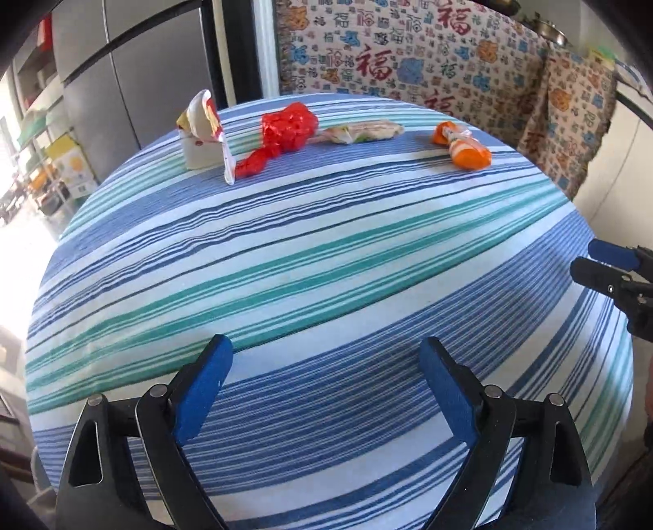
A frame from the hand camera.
- I'm trying to figure out if the spot at pixel column 189, row 167 or the spot at pixel column 132, row 343 is closer to the camera. Which? Return JSON.
- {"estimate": "spot at pixel column 132, row 343"}
- Given the round striped table seen at column 326, row 261 and the crumpled red bag seen at column 283, row 133, return the one farther from the camera. Return JSON.
- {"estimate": "crumpled red bag"}
- distance from camera to the pale flat wrapper seen at column 363, row 131, in millimetres? Return JSON.
- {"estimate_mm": 212}
- Can you tell if the spot at pixel column 156, row 442 is more than 100 mm away from the camera? Return JSON.
- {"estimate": false}
